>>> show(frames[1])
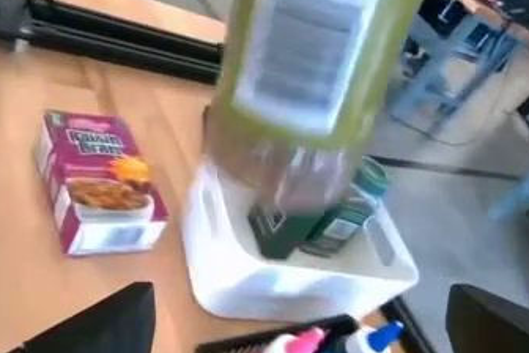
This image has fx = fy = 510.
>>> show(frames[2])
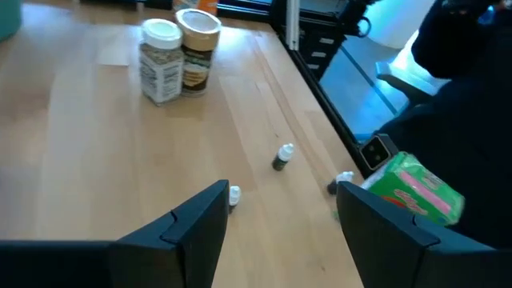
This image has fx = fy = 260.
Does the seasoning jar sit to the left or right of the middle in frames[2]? left
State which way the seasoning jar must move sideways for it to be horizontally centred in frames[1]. left
